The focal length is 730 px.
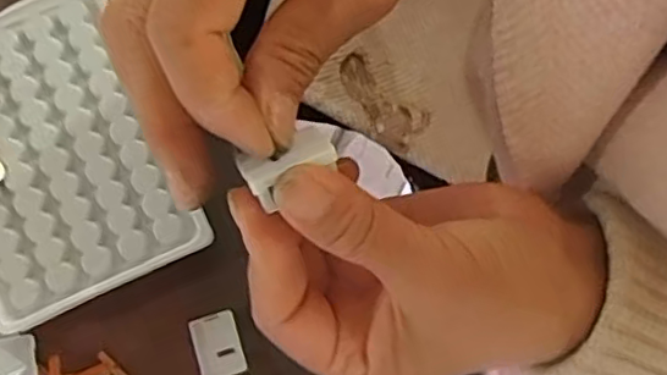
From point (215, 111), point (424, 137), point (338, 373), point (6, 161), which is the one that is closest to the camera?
point (215, 111)

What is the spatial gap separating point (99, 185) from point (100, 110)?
3.2 cm

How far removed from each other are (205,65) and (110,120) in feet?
0.456

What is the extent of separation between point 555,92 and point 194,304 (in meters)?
0.181

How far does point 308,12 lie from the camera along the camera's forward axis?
210 millimetres

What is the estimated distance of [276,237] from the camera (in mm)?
214

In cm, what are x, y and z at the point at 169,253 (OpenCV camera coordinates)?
(-6.9, 2.8, 30.6)

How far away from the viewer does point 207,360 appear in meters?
0.315

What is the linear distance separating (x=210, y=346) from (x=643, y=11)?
21.6cm

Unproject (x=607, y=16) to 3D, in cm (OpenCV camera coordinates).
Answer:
(7.6, -4.7, 20.3)

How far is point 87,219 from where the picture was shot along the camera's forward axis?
307 mm

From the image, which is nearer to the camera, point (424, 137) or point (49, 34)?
point (49, 34)

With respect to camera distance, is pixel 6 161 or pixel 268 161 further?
pixel 6 161

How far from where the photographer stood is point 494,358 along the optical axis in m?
0.234

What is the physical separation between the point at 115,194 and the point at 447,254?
15.8 cm

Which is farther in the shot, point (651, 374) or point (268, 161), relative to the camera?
point (651, 374)

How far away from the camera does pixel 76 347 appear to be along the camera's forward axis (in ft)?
1.057

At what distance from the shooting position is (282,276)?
0.721ft

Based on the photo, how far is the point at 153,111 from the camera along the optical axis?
20.1cm

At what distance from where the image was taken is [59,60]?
31.6cm

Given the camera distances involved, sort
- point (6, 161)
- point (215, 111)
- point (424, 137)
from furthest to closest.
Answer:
point (424, 137), point (6, 161), point (215, 111)

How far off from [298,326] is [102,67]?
15.8cm

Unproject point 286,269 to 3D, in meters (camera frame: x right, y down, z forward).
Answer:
(-0.014, 0.025, 0.218)
